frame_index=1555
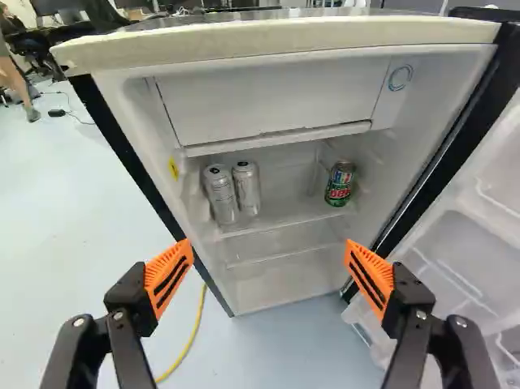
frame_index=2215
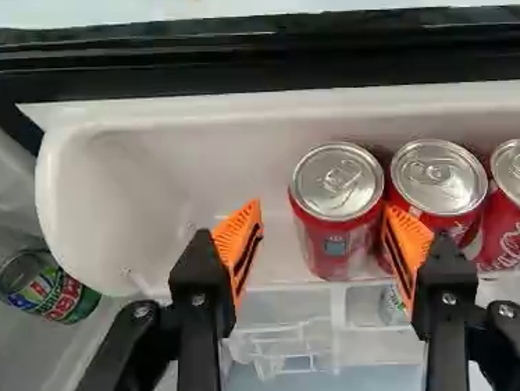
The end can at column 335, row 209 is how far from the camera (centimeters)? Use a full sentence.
The camera depth at the end can at column 335, row 209 is 17.8 cm.
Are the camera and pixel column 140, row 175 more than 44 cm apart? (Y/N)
N
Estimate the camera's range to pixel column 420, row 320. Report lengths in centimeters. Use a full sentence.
Pixel column 420, row 320 appears at a camera distance of 12.8 cm.
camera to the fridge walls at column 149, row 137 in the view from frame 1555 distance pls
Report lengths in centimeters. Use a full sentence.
Along the camera's viewing axis, the fridge walls at column 149, row 137 in the view from frame 1555 is 22.8 cm out.
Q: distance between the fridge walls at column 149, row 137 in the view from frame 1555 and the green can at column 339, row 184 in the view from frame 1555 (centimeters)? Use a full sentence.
In the real scene, the fridge walls at column 149, row 137 in the view from frame 1555 and the green can at column 339, row 184 in the view from frame 1555 are separated by 40.5 cm, point to point.
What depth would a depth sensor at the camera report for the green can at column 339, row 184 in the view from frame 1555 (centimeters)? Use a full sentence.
The depth of the green can at column 339, row 184 in the view from frame 1555 is 47.9 cm.
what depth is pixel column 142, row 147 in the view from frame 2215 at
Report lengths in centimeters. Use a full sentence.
The range from the camera to pixel column 142, row 147 in the view from frame 2215 is 22.4 cm.
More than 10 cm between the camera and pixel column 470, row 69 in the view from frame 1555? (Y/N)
Y
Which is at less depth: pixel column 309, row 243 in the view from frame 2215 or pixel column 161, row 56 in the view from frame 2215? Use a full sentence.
Of the two, pixel column 309, row 243 in the view from frame 2215 and pixel column 161, row 56 in the view from frame 2215, the one nearest the camera is pixel column 161, row 56 in the view from frame 2215.
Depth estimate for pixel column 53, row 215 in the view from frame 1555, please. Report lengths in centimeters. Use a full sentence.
Relative to the camera, pixel column 53, row 215 in the view from frame 1555 sits at a depth of 108.5 cm.
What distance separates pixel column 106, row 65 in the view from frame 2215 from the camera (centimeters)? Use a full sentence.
The camera's distance to pixel column 106, row 65 in the view from frame 2215 comes out to 17.0 cm.
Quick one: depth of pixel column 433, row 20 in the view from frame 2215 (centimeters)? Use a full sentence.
The camera is separated from pixel column 433, row 20 in the view from frame 2215 by 13.6 cm.
